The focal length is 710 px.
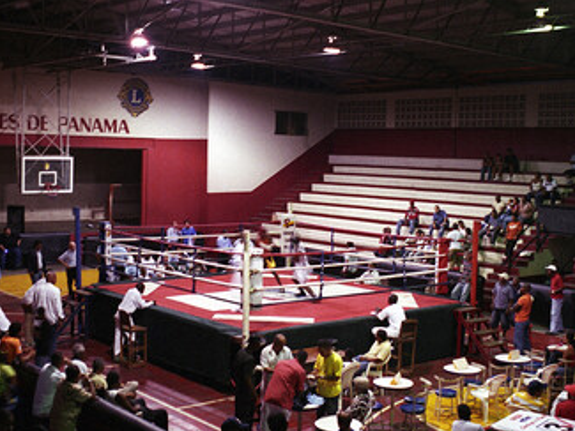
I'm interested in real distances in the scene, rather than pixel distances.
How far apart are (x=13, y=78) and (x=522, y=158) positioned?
56.4 ft

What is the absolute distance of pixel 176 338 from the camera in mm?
11785

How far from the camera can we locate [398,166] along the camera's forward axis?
28.6 m

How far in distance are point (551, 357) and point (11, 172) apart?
1982 centimetres

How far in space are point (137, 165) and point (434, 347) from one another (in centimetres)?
1855

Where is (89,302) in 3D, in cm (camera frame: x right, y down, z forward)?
(-386, 170, 1385)

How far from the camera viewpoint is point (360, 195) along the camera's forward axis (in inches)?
1061

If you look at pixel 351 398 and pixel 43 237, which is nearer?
pixel 351 398

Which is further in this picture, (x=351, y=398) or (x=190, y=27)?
(x=190, y=27)

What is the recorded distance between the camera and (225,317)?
1180 cm

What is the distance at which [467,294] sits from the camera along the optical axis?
1620 centimetres

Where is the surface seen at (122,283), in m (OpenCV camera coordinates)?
(-3.38, 1.40, 14.61)

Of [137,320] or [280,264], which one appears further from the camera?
[280,264]

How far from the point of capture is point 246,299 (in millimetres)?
10788

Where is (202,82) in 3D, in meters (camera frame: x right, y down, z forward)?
(-3.15, -4.94, 26.26)

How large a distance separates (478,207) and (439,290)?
355 inches

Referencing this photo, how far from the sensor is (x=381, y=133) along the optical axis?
29.3 m

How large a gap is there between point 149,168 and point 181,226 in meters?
2.83

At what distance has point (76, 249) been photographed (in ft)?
48.2

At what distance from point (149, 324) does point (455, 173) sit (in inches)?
660

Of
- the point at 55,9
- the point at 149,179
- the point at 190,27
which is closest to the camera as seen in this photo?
the point at 55,9

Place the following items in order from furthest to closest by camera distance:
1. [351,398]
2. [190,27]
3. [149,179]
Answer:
[149,179] > [190,27] > [351,398]

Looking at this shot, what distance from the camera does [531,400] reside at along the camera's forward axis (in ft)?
34.5
